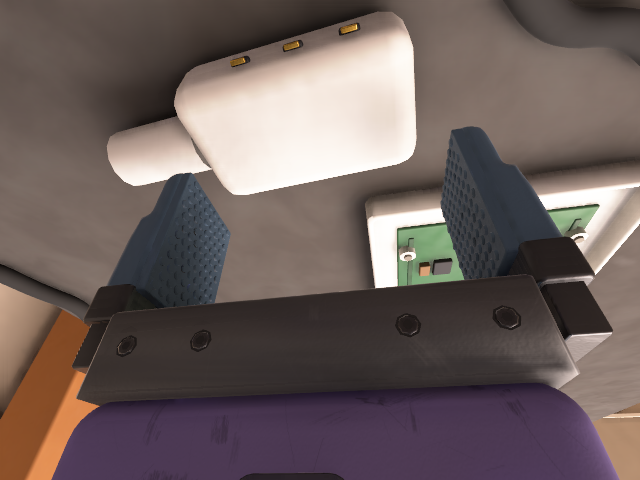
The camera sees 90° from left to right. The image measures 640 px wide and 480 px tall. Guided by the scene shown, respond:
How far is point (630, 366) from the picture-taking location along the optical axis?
474mm

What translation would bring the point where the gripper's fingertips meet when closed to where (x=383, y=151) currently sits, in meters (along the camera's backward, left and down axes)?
(-0.013, -0.027, -0.019)

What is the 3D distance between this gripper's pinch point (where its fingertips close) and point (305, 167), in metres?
0.026

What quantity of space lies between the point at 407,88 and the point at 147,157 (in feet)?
0.397

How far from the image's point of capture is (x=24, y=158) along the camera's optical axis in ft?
0.622

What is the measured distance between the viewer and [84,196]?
0.213m

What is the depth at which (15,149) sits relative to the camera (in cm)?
18.5

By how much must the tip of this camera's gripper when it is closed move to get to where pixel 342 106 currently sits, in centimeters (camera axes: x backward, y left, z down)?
(0.3, -0.8, -3.3)

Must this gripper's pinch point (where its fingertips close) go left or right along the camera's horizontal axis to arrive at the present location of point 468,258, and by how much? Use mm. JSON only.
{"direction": "right", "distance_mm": 47}

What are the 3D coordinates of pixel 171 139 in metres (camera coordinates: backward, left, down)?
(-0.147, 0.069, -0.046)

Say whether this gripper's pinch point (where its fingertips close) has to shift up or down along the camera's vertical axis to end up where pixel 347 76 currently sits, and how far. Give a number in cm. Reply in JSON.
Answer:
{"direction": "up", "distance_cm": 4.0}

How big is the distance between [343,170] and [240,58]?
0.063m

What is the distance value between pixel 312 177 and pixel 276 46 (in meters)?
0.057

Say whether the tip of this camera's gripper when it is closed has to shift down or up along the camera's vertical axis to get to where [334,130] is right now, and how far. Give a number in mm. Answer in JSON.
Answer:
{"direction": "up", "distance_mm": 26}

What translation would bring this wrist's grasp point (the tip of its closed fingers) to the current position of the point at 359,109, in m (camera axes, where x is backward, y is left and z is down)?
(0.002, -0.015, -0.032)

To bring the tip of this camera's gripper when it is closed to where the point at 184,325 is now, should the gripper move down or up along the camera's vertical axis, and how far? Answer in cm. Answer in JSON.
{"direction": "down", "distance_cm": 4.0}

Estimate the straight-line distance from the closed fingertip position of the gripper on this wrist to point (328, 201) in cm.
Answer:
8.6

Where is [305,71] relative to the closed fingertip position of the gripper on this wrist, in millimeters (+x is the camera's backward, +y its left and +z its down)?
(12, 7, -42)

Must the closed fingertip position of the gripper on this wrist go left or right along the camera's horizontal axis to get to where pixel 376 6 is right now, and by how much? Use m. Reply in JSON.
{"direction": "right", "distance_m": 0.022}

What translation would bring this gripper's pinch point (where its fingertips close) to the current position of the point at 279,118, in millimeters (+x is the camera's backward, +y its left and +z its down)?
(-1, 18, -29)
